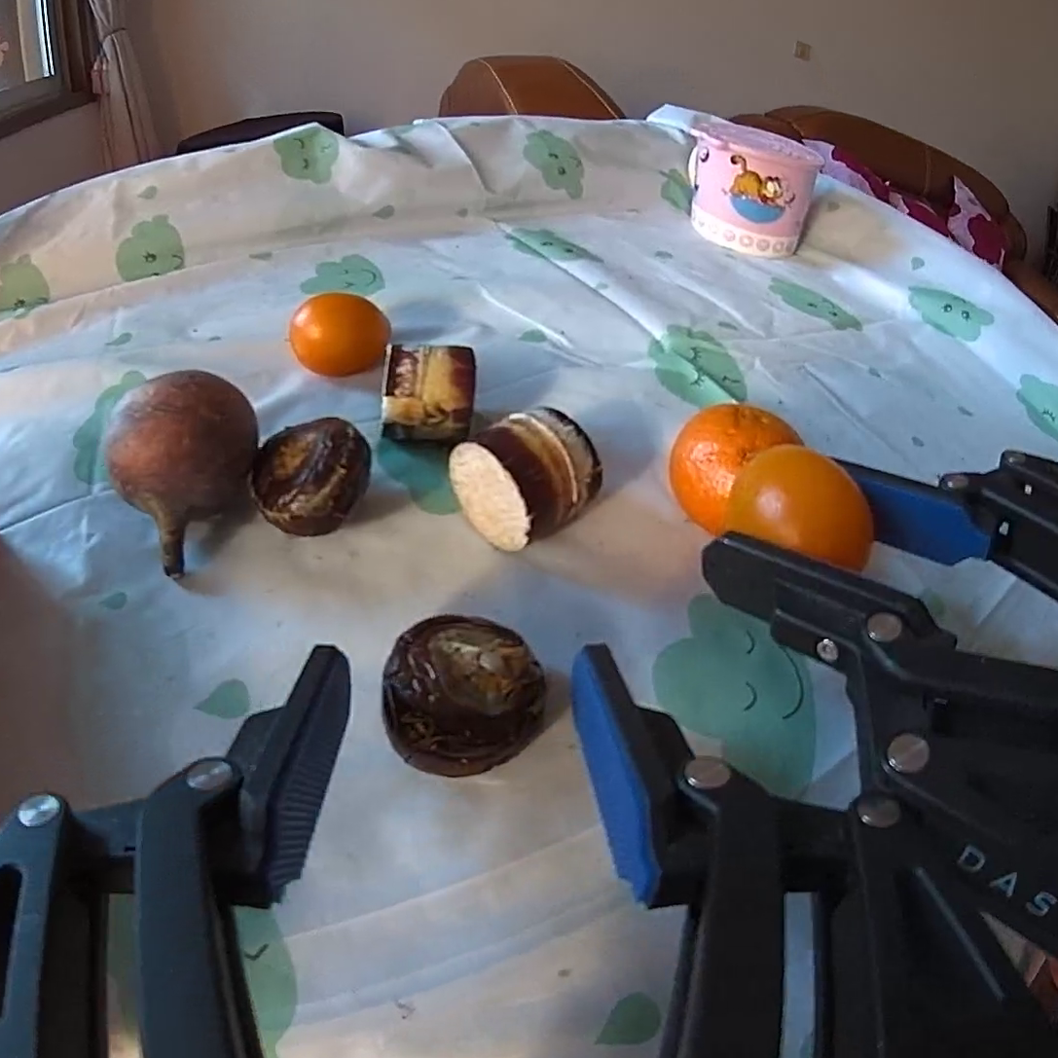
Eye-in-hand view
In camera depth, does carrying the dark brown wrinkled fruit @ <464, 689> to the pink cup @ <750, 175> take it farther from the lens or closer to the lens?

farther

For moving the dark brown wrinkled fruit @ <464, 689> to the orange @ <718, 439>, state the direction in the image: up or down.

up

Toward the orange @ <718, 439>, how far does the pink cup @ <750, 175> need to go in each camera direction: left/right, up/down, forward/back? Measure in mm. Positive means left and up and forward.

+121, -204, -161

Going by the photo, to move the pink cup to where the dark brown wrinkled fruit @ <464, 689> is, would you go right or left?

left

Does the dark brown wrinkled fruit @ <464, 689> come in wider than 15 mm? Write 1 for yes and 0 for no.

1

